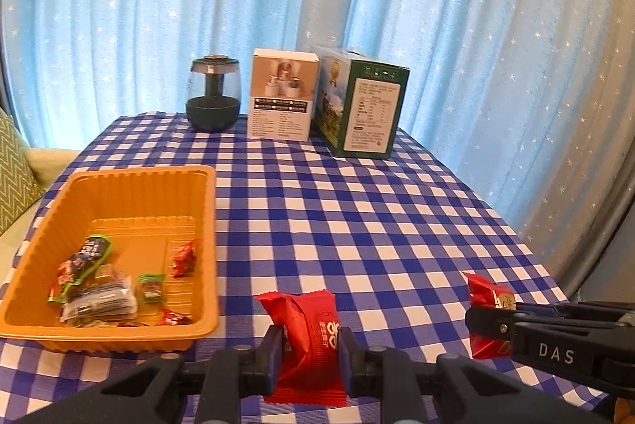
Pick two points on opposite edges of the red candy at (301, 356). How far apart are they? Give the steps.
Actual size ≈ 5.2 cm
Edge pixels: (296, 295), (306, 404)
Size in pixels = sqrt((306 - 296)^2 + (404 - 295)^2) = 109 px
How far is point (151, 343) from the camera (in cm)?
26.1
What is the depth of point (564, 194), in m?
1.022
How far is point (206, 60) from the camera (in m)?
0.616
